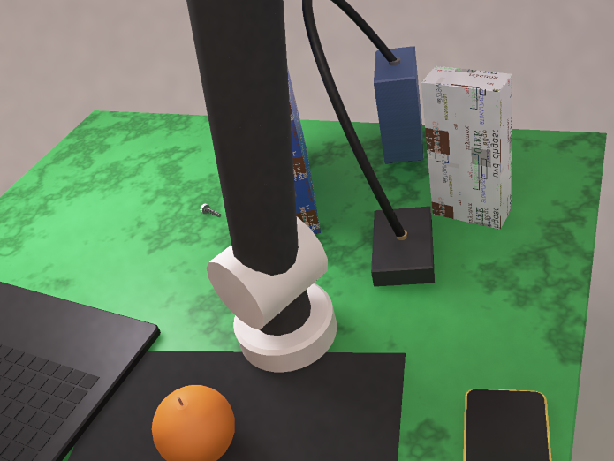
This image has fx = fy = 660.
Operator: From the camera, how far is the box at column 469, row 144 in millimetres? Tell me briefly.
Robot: The box at column 469, row 144 has a depth from the camera of 719 mm.
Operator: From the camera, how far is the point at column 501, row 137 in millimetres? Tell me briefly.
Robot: The point at column 501, row 137 has a depth from the camera of 696 mm.
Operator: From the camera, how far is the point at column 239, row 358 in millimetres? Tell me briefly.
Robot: The point at column 239, row 358 has a depth from the camera of 699 mm.
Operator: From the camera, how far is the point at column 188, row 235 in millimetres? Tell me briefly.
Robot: The point at column 188, row 235 has a depth from the camera of 884 mm.
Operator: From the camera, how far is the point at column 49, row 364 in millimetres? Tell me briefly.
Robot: The point at column 49, row 364 has a depth from the camera of 734 mm.
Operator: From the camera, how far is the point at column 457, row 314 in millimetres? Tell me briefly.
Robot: The point at column 457, row 314 has a depth from the camera of 690 mm.
